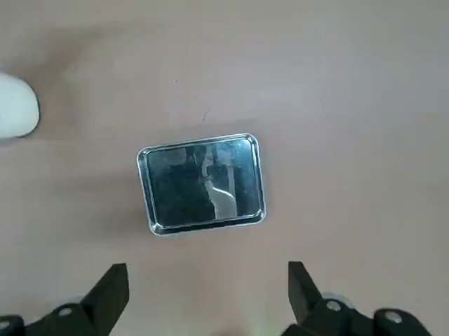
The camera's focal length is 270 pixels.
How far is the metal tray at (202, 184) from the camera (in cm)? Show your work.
Real size ≈ 26.7 cm
Opposite edges: (143, 191), (261, 177)
Apparent size = √((261 − 143)² + (191 − 177)²) = 119 px
Distance from the camera = focal length × real size / apparent size = 270 × 26.7 / 119 = 60.6 cm
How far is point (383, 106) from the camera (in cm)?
58.8
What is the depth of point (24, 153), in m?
0.61
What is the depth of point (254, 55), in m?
0.57
